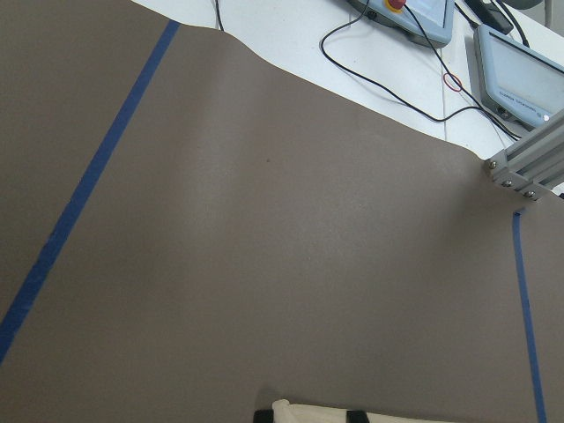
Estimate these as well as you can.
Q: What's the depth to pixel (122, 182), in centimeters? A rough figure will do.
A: 30 cm
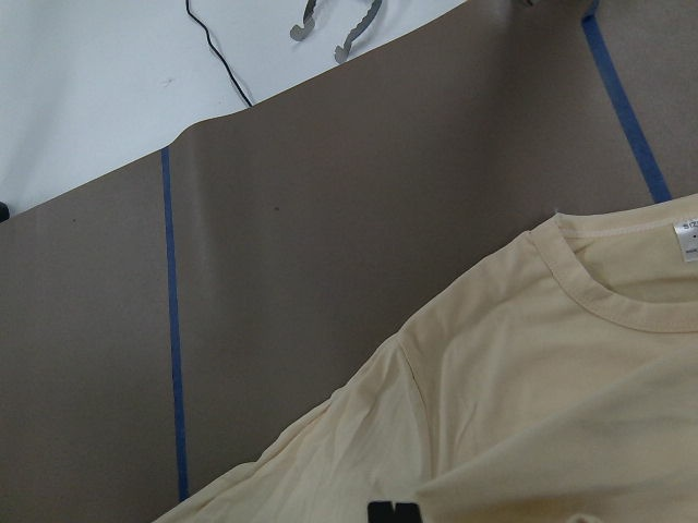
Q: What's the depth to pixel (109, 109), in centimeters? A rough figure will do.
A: 75 cm
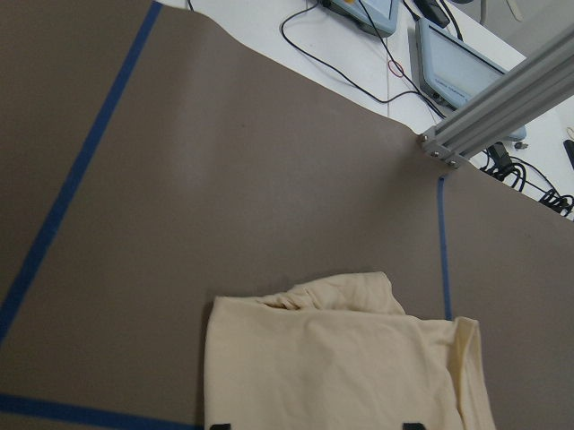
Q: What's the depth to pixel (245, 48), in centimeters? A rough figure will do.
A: 49 cm
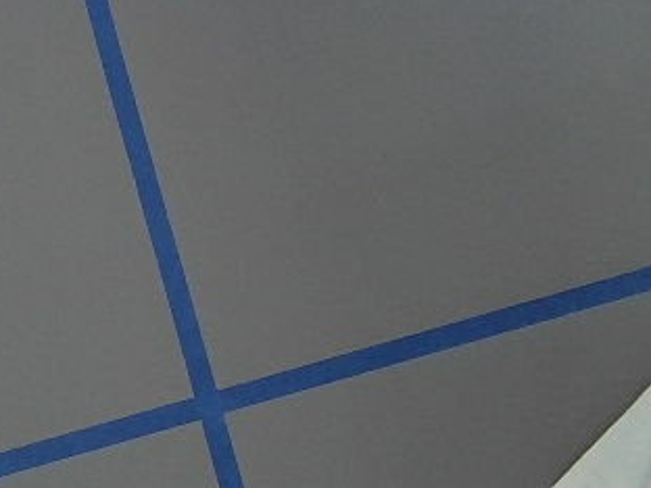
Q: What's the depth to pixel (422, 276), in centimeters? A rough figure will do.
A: 42 cm
